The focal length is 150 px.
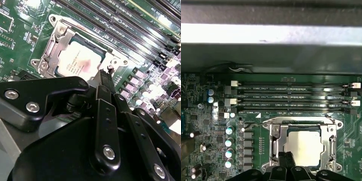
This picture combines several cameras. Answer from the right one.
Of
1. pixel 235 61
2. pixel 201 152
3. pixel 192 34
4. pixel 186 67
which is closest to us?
pixel 192 34

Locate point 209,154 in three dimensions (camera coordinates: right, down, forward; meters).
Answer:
(-0.078, 0.081, 0.188)

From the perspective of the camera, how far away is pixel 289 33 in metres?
0.041

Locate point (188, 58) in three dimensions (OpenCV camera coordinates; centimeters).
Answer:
(-6.6, -2.5, 12.1)

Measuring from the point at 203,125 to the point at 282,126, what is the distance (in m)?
0.099

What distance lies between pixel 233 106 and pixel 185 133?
0.070 metres

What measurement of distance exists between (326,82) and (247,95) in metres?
0.101

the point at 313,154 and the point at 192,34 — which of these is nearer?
the point at 192,34

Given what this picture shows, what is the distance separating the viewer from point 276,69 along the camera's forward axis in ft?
0.577

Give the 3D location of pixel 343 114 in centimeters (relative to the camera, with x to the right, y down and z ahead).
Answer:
(9.3, 3.1, 18.8)

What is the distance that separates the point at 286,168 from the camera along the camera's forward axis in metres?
0.105

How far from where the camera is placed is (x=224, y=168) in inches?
7.39

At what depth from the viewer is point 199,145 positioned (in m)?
0.188

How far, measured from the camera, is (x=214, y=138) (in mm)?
188

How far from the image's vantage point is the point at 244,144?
180mm

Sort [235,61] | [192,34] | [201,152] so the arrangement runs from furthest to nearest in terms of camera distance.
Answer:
1. [201,152]
2. [235,61]
3. [192,34]

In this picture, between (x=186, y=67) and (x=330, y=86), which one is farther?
(x=330, y=86)

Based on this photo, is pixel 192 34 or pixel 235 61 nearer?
pixel 192 34

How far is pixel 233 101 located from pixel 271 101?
0.047 m

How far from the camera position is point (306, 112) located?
0.612 ft

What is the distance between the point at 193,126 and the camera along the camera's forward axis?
0.188 metres

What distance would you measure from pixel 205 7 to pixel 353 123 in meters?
0.203

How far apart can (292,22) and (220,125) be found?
0.174m
